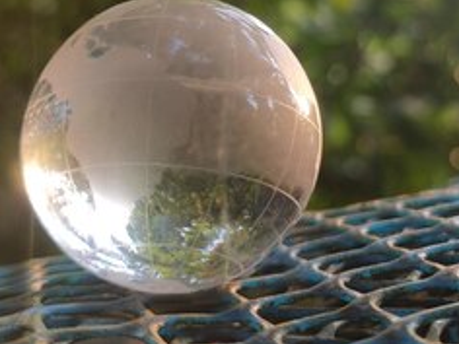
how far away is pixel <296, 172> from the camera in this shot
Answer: Around 196 mm.
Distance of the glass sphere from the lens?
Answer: Around 184 mm.
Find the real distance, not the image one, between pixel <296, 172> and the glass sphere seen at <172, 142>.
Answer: Around 21 mm.
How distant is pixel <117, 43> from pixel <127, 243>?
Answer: Around 28 mm.
